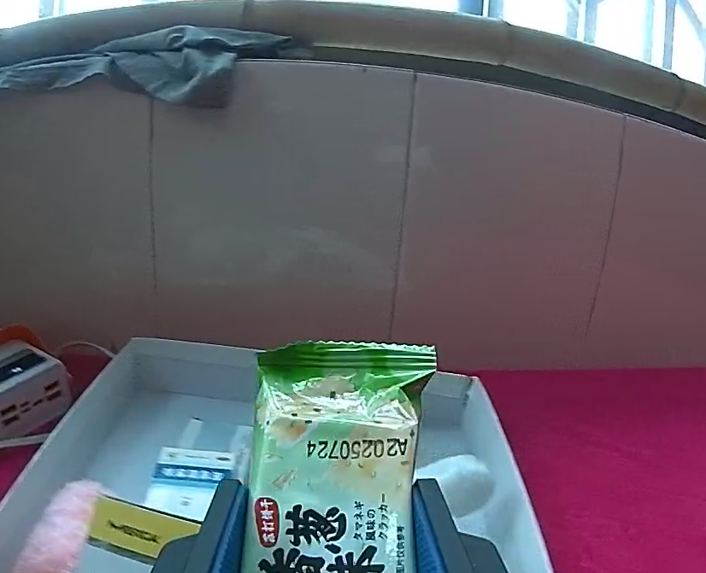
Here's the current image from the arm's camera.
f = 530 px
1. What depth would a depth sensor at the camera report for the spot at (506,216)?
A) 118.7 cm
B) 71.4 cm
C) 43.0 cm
C)
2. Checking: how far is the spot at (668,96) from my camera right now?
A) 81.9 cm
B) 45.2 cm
B)
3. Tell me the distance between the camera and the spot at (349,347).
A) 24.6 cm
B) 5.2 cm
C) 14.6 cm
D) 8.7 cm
C)
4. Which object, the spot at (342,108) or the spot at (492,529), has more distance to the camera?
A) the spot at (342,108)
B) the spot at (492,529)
A)
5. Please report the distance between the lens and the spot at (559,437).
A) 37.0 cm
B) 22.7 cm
A)
